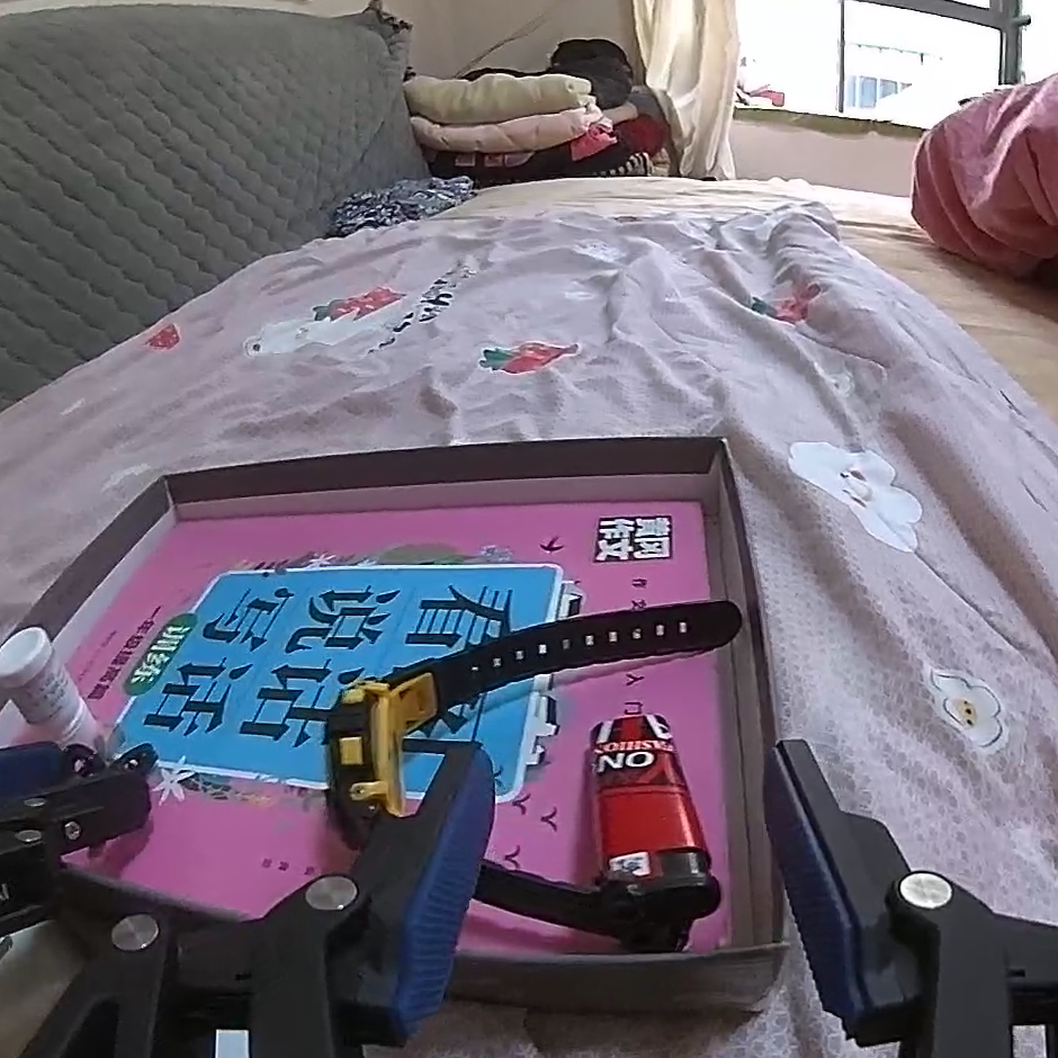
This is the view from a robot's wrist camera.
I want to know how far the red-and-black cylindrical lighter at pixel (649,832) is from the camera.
14.3 centimetres

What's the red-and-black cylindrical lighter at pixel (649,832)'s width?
2.3 centimetres

